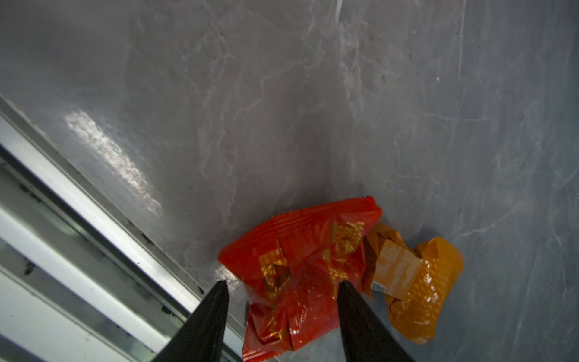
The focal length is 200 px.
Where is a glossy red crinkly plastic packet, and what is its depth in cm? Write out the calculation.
Location: (292, 259)
Endpoints: (294, 211), (324, 334)
Size in the image = sqrt((324 - 294)^2 + (334 - 211)^2) = 127 px
Physical size ≈ 6.8 cm
Depth = focal length * physical size / size in the image = 200 * 6.8 / 127 = 10.7 cm
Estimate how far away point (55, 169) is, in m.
0.099
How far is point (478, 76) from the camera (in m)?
0.158
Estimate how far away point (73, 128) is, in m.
0.086
